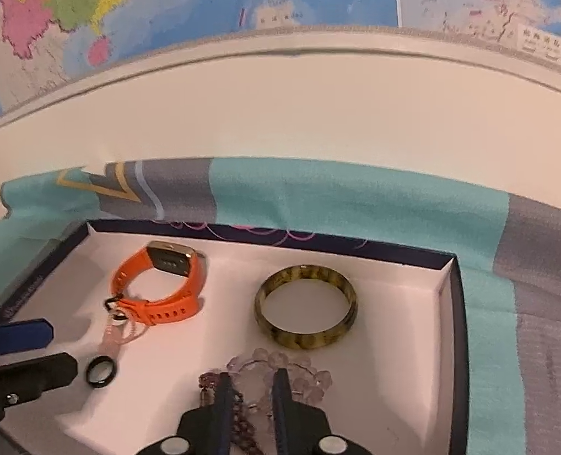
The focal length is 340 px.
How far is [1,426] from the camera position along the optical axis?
131mm

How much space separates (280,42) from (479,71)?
14.8cm

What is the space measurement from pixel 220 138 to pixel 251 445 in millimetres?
253

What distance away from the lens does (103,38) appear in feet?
0.887

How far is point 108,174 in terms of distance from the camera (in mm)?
343

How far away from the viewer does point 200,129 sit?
0.302m

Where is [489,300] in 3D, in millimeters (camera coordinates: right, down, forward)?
(138, 39, 187)

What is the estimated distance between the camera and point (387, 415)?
13.7 centimetres

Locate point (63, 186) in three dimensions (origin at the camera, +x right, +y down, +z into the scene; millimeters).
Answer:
(-278, -68, 375)

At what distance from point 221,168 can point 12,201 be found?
40.6cm

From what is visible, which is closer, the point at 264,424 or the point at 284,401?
the point at 284,401

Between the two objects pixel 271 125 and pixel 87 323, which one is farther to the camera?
pixel 271 125

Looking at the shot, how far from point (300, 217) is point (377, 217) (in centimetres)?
6.5

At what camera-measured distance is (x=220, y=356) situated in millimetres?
175

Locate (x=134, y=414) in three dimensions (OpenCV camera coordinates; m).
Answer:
(-0.077, 0.096, 0.145)

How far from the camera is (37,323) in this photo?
0.478 ft

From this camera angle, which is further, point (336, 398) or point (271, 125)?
point (271, 125)

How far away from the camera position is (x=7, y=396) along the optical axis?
3.57 inches

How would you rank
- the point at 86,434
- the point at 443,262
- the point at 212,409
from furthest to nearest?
the point at 443,262
the point at 86,434
the point at 212,409

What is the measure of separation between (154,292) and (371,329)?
0.148 m

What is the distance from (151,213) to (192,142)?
96 mm

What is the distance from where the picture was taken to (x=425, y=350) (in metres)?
0.166

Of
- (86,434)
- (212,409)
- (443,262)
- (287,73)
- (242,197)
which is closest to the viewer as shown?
(212,409)
